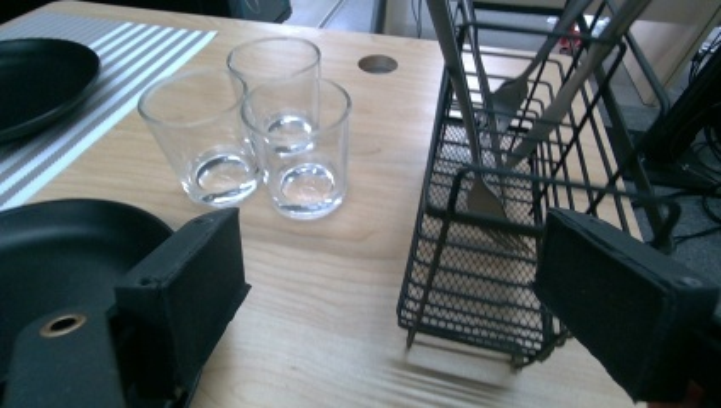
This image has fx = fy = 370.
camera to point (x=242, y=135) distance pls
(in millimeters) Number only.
262
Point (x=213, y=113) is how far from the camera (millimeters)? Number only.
304
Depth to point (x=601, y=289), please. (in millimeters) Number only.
73
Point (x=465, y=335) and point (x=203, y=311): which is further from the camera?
point (x=465, y=335)
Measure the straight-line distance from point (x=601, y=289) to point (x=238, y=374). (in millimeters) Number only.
199
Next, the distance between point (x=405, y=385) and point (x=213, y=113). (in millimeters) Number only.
249
